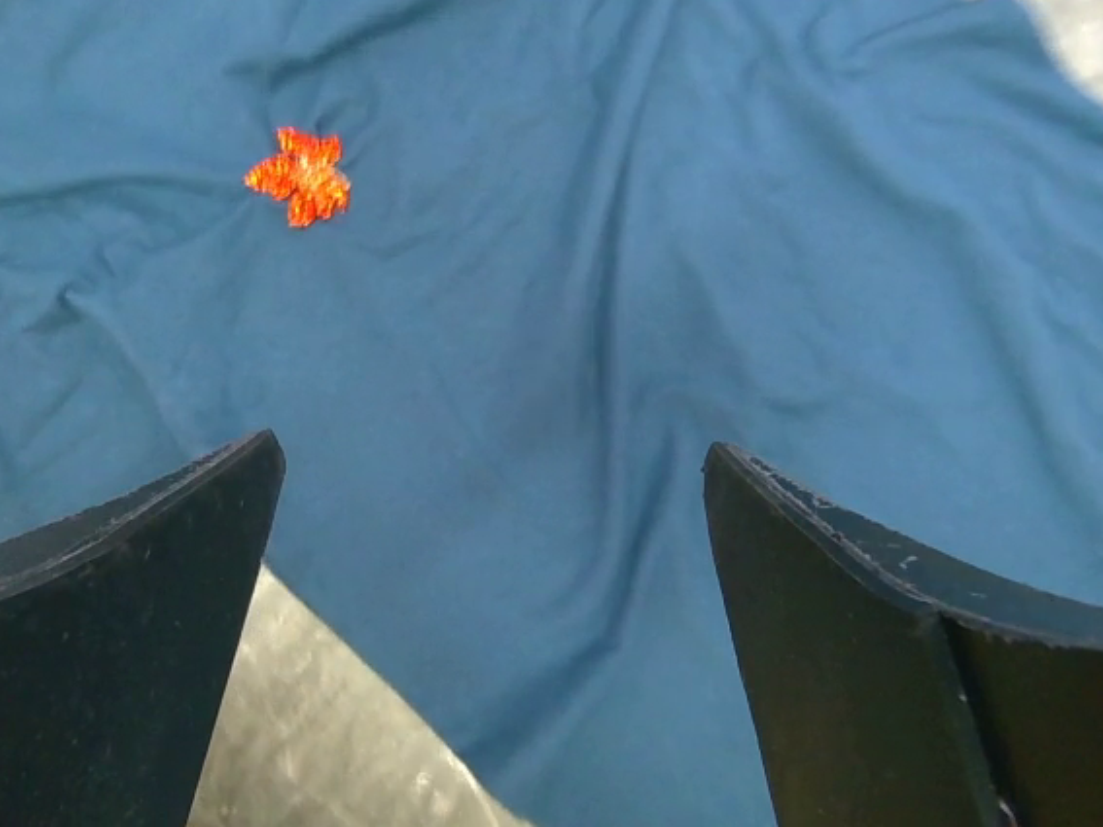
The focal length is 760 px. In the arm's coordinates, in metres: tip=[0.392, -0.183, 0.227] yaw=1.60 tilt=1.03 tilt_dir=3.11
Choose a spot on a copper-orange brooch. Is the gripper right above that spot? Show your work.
Copper-orange brooch: at (302, 176)
Spot straight below the gripper: (467, 466)
Gap right in the image ≈ -0.080 m
Gap up in the image ≈ 0.134 m
Image right, in the arm's axes = (cos(yaw), sin(yaw)) = (cos(1.60), sin(1.60)) = (-0.029, 1.000)
Image up, in the arm's axes = (-sin(yaw), cos(yaw)) = (-1.000, -0.029)
Move = gap right * image right + gap up * image up = -0.080 * (-0.029, 1.000) + 0.134 * (-1.000, -0.029) = (-0.132, -0.084) m
New position = tip + move = (0.392, -0.183) + (-0.132, -0.084) = (0.260, -0.267) m
Length of the move = sqrt((-0.132)^2 + (-0.084)^2) = 0.156 m
Lined up (within 0.02 m)? 0.156 >= 0.02, so no
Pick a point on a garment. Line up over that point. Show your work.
Garment: at (709, 183)
Spot straight below the gripper: (467, 466)
Gap right in the image ≈ 0.117 m
Gap up in the image ≈ 0.140 m
Image right, in the arm's axes = (cos(yaw), sin(yaw)) = (cos(1.60), sin(1.60)) = (-0.029, 1.000)
Image up, in the arm's axes = (-sin(yaw), cos(yaw)) = (-1.000, -0.029)
Move = gap right * image right + gap up * image up = 0.117 * (-0.029, 1.000) + 0.140 * (-1.000, -0.029) = (-0.143, 0.113) m
New position = tip + move = (0.392, -0.183) + (-0.143, 0.113) = (0.249, -0.070) m
Length of the move = sqrt((-0.143)^2 + 0.113^2) = 0.182 m
Lined up before moving (within 0.02 m)? 0.182 >= 0.02, so no
